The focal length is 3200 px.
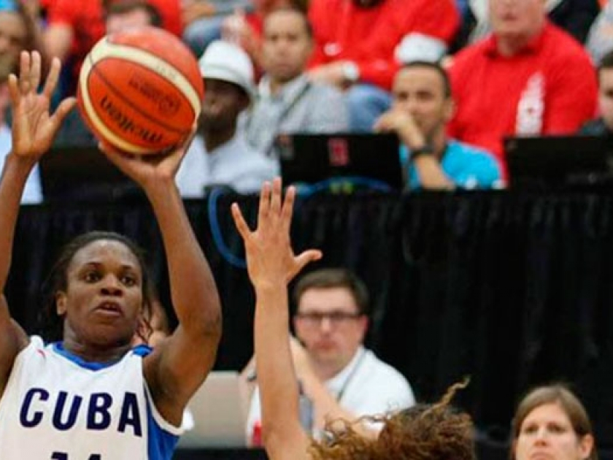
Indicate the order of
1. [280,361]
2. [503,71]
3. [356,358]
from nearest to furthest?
[280,361] < [356,358] < [503,71]

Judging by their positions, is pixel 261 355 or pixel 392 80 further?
pixel 392 80

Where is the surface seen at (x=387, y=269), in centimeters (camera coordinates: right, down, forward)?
(37, 18, 1446)

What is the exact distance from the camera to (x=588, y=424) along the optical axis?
11.2 m

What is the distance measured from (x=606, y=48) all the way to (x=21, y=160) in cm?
837

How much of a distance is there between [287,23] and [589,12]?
1.91 metres

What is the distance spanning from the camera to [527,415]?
11126mm

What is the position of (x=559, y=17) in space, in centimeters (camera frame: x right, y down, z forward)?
(141, -119, 1792)

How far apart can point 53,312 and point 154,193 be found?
1.03 meters

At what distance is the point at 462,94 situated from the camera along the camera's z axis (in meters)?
16.5

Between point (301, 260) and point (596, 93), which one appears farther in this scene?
point (596, 93)

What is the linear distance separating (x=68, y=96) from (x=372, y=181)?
13.7ft

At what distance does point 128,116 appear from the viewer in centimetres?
924

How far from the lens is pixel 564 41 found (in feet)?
53.2

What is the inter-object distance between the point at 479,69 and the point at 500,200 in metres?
2.41

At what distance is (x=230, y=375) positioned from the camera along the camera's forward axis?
13.1 m

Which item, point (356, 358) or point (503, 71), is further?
point (503, 71)

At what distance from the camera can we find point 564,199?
13946 millimetres

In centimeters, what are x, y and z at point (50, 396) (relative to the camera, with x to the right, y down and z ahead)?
(-71, 46, 889)

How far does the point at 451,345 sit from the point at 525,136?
990 millimetres

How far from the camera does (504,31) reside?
1624 centimetres

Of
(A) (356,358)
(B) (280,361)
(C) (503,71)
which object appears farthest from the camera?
(C) (503,71)

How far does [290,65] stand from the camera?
17.0 meters
